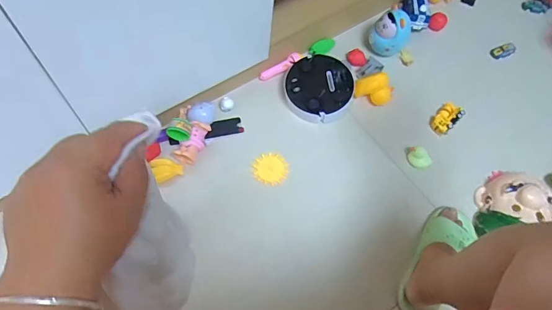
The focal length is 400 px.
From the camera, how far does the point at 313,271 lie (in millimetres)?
829

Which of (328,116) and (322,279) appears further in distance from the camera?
(328,116)

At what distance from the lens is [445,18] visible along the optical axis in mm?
1093

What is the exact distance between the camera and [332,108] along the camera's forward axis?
89.6 cm

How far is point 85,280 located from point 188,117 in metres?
0.646

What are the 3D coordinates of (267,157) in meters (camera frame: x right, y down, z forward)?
(-0.018, 0.006, 0.871)

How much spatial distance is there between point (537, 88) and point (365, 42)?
1.554 feet

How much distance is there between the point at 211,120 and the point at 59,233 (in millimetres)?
664

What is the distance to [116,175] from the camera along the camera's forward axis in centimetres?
26.9

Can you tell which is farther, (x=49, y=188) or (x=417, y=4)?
(x=417, y=4)

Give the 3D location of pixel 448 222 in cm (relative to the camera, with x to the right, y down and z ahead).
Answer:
(34.0, 13.4, 78.2)

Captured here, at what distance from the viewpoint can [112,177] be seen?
26.7cm

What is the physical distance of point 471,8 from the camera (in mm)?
1148

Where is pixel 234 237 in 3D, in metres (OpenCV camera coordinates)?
(-0.089, 0.174, 0.839)

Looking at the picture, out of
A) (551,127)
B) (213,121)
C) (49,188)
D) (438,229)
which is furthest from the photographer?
(551,127)

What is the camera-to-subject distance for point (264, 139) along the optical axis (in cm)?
89.3

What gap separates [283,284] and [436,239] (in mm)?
320

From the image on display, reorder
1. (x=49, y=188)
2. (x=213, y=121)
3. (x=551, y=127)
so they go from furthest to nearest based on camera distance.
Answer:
(x=551, y=127) → (x=213, y=121) → (x=49, y=188)

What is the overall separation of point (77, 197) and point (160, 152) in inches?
24.17

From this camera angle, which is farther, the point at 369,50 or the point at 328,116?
the point at 369,50

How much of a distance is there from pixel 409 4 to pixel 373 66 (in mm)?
236

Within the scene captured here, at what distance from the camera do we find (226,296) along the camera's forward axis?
80.1 centimetres

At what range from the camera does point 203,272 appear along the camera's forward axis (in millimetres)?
801
